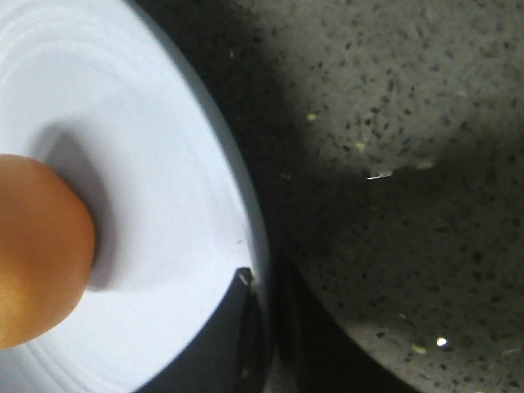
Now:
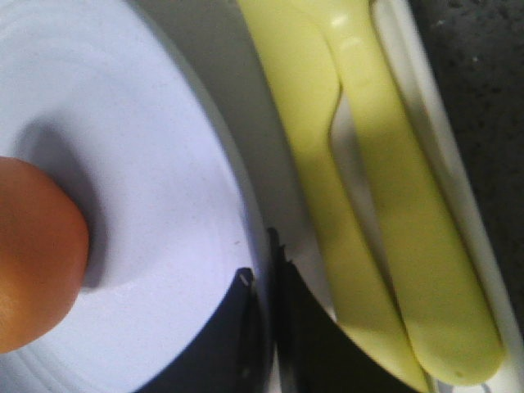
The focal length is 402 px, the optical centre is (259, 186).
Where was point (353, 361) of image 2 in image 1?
on the gripper
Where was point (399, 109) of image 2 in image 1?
out of view
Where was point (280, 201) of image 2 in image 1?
out of view
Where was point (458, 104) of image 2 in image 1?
out of view
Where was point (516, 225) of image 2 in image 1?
out of view
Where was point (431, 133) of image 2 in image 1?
out of view
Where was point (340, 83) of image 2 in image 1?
out of view
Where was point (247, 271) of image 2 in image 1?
on the gripper
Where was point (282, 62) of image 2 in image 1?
out of view
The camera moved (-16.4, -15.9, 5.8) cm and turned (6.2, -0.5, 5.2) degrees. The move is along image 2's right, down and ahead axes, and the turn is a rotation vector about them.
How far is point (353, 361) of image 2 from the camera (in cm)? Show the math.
Same point in image 1: it moves with the camera, so can't triangulate
Depth by eye ≈ 6.9 cm
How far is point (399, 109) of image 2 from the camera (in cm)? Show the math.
Same point in image 1: out of view, so can't triangulate
Depth by eye ≈ 10.6 cm
